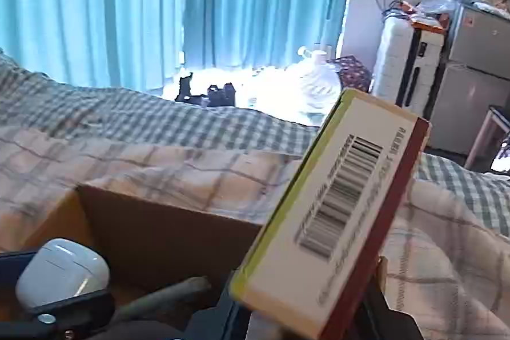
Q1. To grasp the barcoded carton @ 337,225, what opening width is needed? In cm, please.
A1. 2.8 centimetres

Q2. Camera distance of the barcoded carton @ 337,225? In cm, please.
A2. 8.4 centimetres

